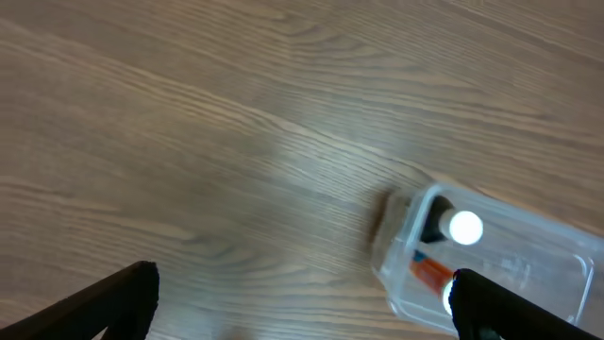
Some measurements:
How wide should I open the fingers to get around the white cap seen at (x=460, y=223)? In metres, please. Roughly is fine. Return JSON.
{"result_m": 0.04}

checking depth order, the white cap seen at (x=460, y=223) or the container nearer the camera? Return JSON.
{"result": "white cap"}

